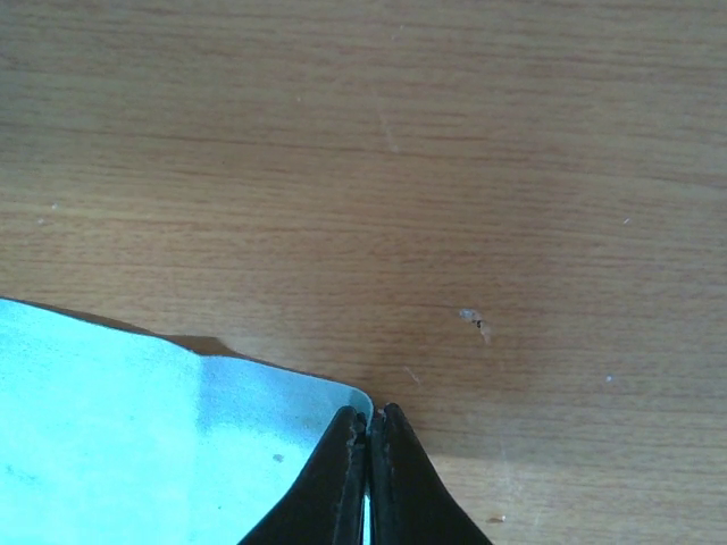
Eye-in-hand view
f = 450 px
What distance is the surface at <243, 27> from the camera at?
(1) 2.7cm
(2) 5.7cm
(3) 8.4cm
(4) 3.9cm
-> 3
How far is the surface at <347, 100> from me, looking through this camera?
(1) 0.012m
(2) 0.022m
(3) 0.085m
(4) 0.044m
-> 3
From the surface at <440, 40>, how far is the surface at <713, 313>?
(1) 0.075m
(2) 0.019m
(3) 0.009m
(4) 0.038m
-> 1
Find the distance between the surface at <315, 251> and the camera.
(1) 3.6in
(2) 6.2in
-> 1
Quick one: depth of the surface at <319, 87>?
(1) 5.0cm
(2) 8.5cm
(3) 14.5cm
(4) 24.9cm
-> 2
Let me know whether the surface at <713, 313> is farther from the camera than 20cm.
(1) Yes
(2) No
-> 2
